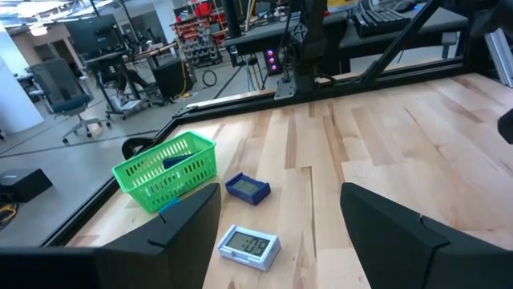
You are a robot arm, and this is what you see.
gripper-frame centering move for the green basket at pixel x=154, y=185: 16 cm left / 13 cm down
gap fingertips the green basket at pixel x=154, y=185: 31 cm
